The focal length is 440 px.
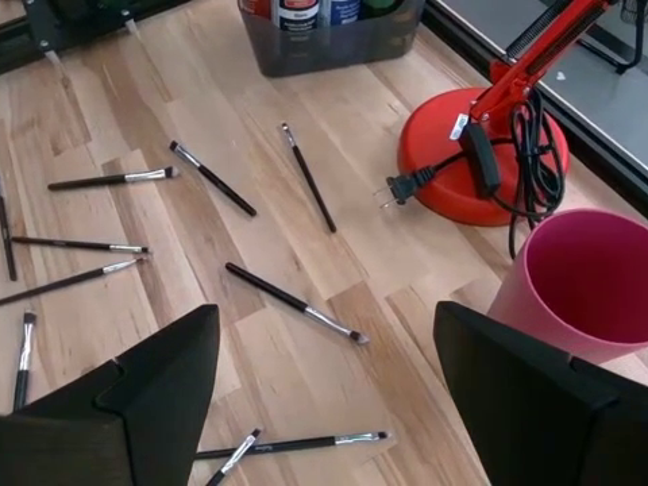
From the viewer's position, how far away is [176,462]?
0.075 m

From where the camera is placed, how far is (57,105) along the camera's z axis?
0.492 m

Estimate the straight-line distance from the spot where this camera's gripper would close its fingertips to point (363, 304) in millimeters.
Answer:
253

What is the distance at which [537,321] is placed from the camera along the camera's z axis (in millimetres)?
232

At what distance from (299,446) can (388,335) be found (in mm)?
105

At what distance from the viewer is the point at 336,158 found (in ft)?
1.430

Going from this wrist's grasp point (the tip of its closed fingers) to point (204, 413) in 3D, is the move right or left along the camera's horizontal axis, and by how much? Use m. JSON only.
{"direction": "left", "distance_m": 0.028}

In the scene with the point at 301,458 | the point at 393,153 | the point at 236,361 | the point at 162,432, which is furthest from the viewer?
the point at 393,153

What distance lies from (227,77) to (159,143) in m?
0.116

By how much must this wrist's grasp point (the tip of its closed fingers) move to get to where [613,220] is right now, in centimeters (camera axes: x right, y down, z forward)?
(15.1, -3.0, 13.4)

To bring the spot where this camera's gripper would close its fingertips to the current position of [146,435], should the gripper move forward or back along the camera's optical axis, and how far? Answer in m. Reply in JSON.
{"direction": "back", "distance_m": 0.047}

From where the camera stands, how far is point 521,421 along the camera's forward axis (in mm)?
76

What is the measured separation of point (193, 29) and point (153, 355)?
1.892 feet

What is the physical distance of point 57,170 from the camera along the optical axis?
17.44 inches

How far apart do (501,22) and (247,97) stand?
1723 millimetres

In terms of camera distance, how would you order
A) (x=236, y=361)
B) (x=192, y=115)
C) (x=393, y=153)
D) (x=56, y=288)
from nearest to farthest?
(x=236, y=361) → (x=56, y=288) → (x=393, y=153) → (x=192, y=115)

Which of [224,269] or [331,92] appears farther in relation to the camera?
[331,92]

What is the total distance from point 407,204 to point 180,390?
35.0 cm

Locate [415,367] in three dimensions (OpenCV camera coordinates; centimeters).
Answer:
(6.7, 9.3, 33.3)

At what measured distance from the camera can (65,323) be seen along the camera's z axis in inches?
14.12

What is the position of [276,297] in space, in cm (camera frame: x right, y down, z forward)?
(-4.0, 4.5, 36.3)

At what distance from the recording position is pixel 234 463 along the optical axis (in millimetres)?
298

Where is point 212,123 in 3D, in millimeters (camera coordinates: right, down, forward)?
(-121, -129, 466)

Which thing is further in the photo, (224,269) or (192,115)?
(192,115)

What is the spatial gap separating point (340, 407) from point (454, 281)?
0.137 m

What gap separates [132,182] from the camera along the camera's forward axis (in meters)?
0.431

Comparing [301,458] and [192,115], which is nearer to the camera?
[301,458]
